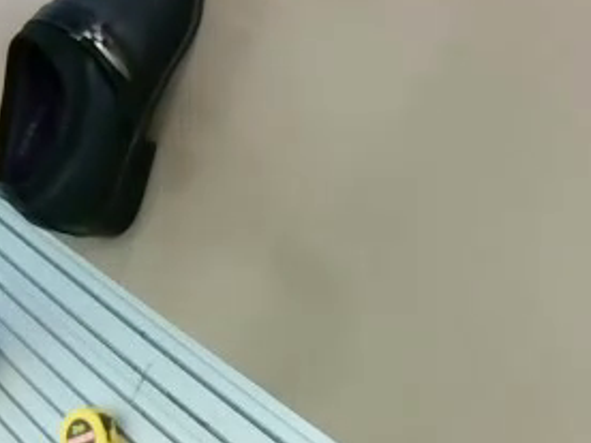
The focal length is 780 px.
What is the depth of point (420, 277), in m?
0.413
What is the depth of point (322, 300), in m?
0.448
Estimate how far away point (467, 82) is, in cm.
40.3
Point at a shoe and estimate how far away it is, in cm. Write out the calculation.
Position in the image: (95, 56)
Edges: (27, 25), (172, 72)
Span in pixels = √((172 − 27)² + (72 − 25)²) = 152 px
Physical span ≈ 10.0 cm
Distance = focal length × physical span / span in pixels = 780 × 10.0 / 152 = 51.3 cm
